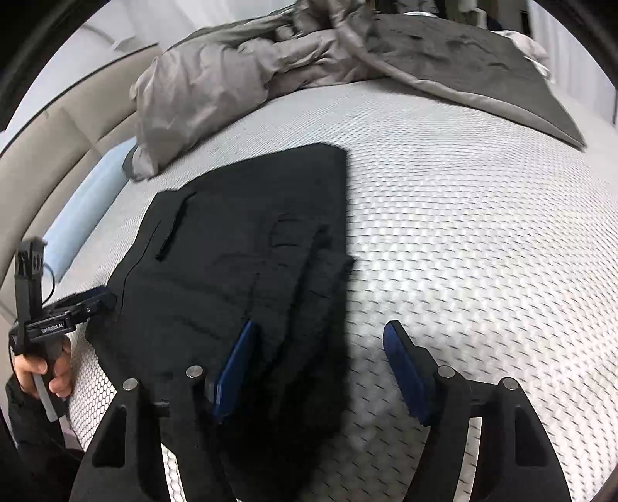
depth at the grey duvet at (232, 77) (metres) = 0.424
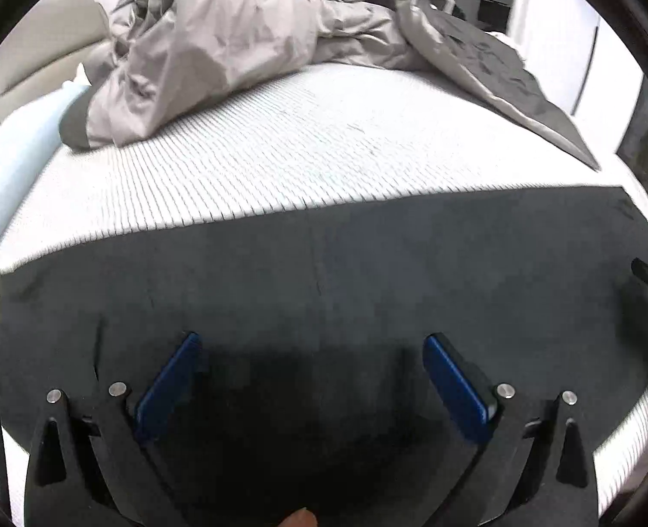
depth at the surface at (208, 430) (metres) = 0.117
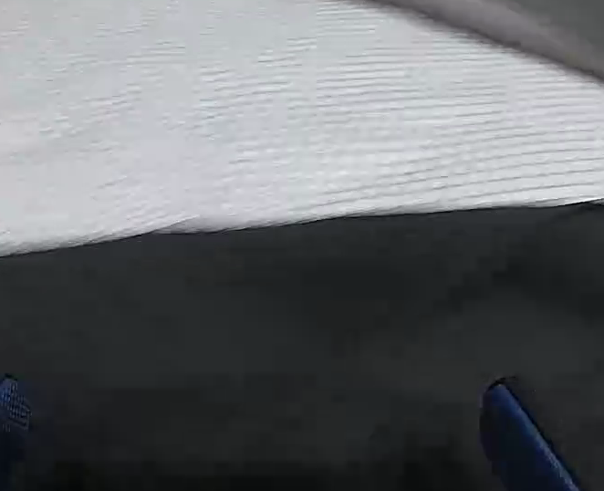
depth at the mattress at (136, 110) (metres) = 0.265
